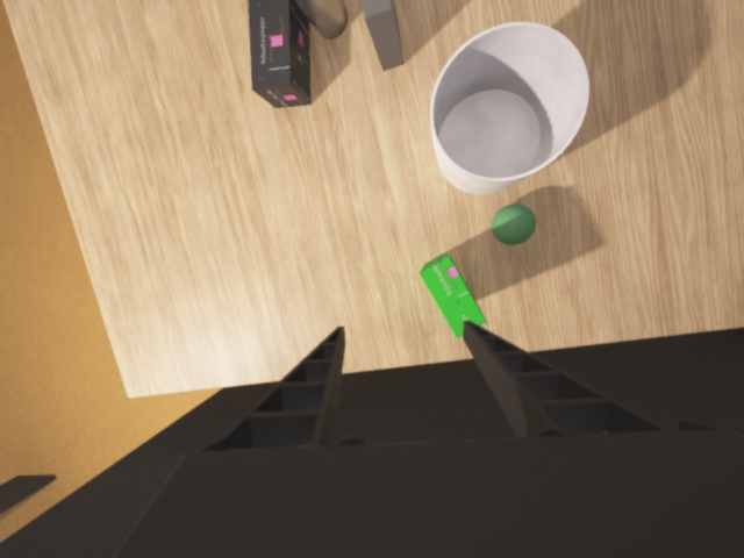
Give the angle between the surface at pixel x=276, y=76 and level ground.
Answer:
0 degrees.
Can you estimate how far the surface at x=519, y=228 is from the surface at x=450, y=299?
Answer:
10.7 cm.
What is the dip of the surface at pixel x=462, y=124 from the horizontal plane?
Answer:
0 degrees.
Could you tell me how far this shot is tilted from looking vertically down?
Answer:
16 degrees.
